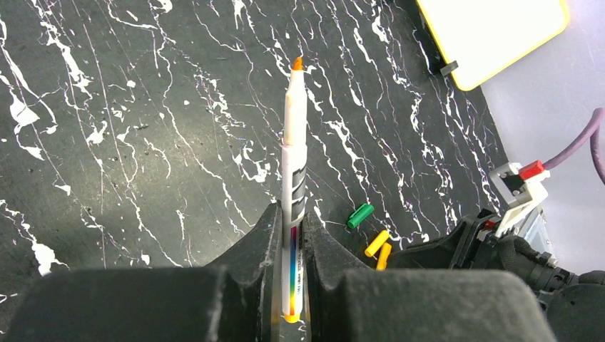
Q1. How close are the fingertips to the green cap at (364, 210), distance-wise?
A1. 25.9cm

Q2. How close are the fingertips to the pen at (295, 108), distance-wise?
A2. 5.8cm

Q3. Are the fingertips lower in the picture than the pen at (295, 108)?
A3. yes

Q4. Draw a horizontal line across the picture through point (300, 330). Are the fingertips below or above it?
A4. above

